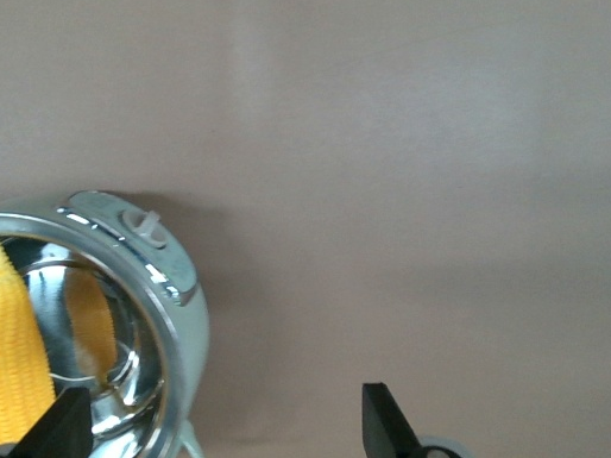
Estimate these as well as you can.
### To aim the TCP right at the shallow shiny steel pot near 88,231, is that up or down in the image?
up

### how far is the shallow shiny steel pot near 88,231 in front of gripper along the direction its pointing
around 137 mm

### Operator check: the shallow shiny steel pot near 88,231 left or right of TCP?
left

